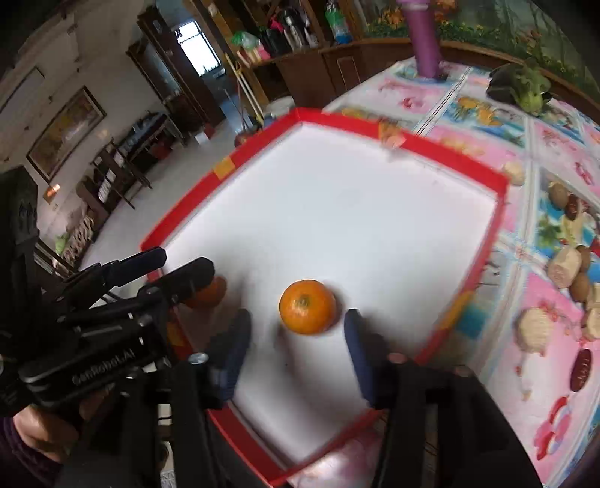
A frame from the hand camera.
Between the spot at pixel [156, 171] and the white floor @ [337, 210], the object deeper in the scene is the spot at pixel [156, 171].
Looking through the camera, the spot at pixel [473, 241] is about 0.128 meters away.
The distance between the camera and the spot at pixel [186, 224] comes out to 0.243 meters.
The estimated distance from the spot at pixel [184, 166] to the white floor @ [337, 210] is 2.925 meters.
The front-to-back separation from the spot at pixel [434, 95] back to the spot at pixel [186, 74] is 2.012 meters.
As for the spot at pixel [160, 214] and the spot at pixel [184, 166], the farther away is the spot at pixel [184, 166].
